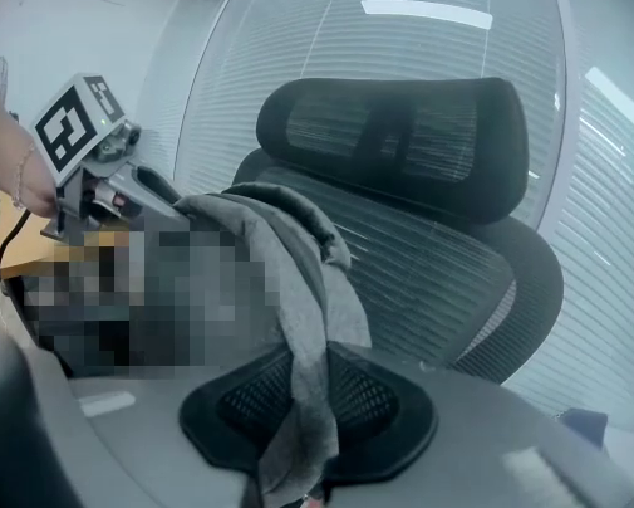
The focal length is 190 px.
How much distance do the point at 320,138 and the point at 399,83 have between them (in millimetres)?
135

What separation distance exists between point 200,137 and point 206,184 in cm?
18.3

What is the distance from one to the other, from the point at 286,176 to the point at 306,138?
0.299 ft

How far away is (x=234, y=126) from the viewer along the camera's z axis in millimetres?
461

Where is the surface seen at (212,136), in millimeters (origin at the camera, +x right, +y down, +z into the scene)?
(-339, -384, 511)

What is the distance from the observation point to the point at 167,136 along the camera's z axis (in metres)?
0.646

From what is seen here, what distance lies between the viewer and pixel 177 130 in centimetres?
58.8

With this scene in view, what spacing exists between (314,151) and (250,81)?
0.402 m

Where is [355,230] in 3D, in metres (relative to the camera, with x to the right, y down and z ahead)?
(0.062, -0.037, 0.296)

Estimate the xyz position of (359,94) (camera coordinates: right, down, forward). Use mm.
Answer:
(61, -220, 214)

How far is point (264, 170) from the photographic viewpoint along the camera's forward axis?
0.363 metres

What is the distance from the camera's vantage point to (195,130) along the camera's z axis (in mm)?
548

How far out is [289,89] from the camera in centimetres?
24.3

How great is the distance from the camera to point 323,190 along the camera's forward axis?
1.016ft

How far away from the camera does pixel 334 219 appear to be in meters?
0.311

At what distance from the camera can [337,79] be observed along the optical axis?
224 mm

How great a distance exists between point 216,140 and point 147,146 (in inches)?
31.98
